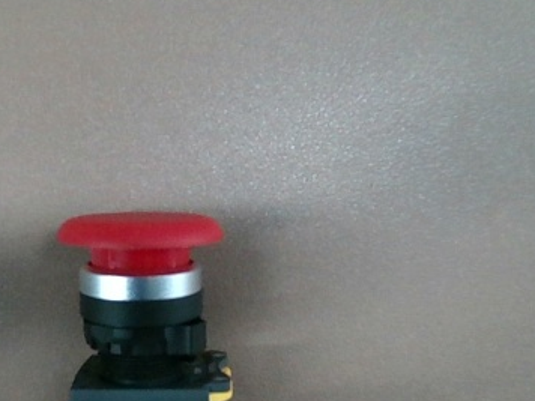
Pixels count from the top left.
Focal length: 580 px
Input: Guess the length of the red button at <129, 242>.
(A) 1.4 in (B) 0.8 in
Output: (A) 1.4 in
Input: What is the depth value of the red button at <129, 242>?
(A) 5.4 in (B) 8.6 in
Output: (A) 5.4 in
